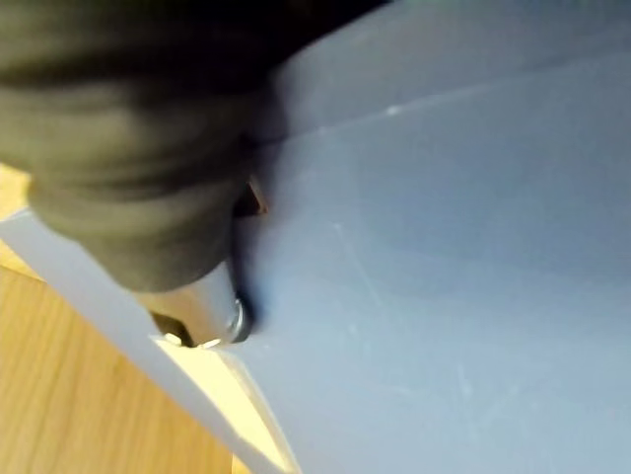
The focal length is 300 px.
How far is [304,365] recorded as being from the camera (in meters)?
0.16

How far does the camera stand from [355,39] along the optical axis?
0.295 ft

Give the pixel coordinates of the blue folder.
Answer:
(444, 247)

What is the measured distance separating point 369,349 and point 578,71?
112 millimetres

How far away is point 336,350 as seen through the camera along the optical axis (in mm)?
140

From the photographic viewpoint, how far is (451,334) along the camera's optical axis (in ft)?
0.38

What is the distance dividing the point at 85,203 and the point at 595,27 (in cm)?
15.1

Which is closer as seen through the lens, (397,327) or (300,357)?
(397,327)

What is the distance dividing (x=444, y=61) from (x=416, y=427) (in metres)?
0.18

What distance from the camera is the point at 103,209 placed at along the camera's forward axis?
4.10 inches

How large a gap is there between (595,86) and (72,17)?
136mm

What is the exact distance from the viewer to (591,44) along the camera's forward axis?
0.07 meters

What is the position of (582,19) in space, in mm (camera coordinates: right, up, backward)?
(61, 51, -64)

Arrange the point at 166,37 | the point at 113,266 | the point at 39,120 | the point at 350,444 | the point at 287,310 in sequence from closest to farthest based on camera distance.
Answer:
the point at 166,37
the point at 39,120
the point at 113,266
the point at 287,310
the point at 350,444

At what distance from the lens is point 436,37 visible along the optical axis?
0.265ft

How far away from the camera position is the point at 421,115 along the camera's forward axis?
0.10 meters

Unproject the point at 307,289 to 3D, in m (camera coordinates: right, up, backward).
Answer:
(0.000, -0.018, -0.132)

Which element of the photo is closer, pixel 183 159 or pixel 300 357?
pixel 183 159
